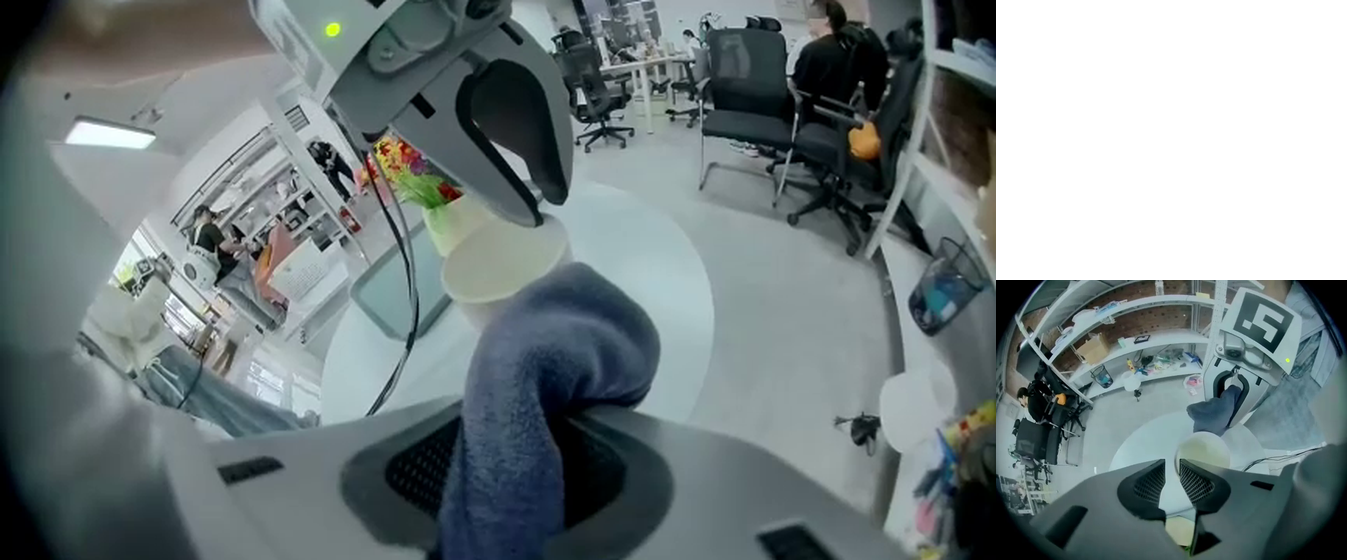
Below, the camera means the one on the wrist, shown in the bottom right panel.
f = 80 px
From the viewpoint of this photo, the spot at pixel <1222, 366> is 10.6 centimetres away.
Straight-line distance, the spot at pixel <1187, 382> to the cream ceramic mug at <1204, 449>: 114.9 centimetres.
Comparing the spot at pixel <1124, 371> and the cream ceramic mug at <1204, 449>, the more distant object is the spot at pixel <1124, 371>.
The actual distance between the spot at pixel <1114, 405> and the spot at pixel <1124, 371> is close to 55.6 centimetres.
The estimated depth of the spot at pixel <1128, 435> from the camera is 89.7 centimetres.
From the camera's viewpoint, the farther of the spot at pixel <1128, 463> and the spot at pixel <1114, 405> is the spot at pixel <1114, 405>.
